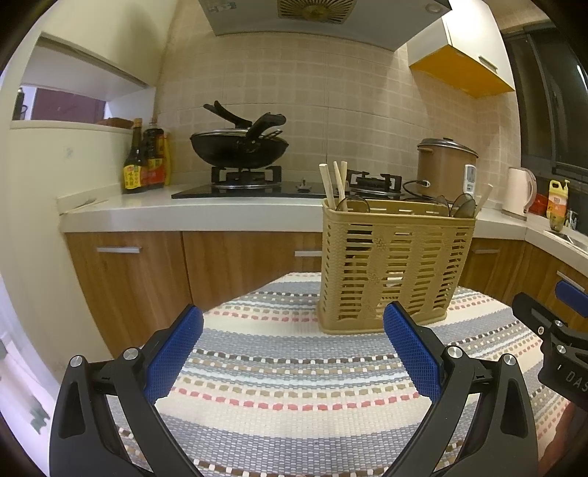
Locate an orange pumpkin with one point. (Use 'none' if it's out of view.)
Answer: none
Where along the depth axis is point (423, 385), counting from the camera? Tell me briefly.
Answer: I'd estimate 0.061 meters.
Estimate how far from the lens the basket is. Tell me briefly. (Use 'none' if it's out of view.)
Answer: About 0.210 meters from the camera.
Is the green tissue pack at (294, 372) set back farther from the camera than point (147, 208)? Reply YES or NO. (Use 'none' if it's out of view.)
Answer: none
